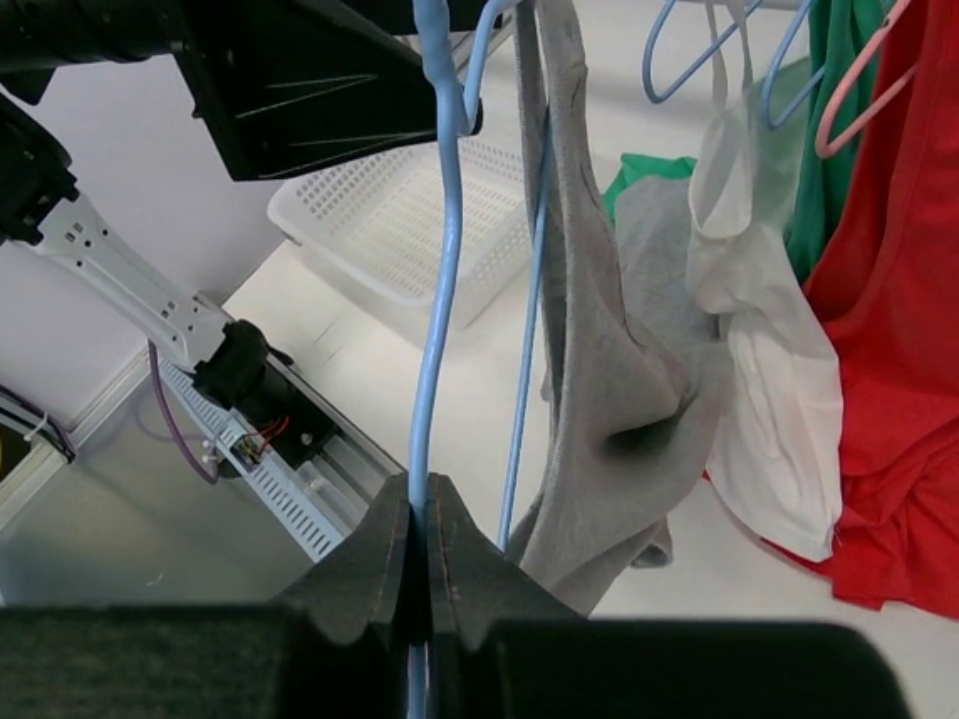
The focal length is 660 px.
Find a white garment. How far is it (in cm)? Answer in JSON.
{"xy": [775, 461], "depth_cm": 45.6}
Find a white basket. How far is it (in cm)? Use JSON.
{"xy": [368, 217], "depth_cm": 90.0}
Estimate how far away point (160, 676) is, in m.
0.032
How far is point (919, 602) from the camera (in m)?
0.431
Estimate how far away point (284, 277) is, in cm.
92.3
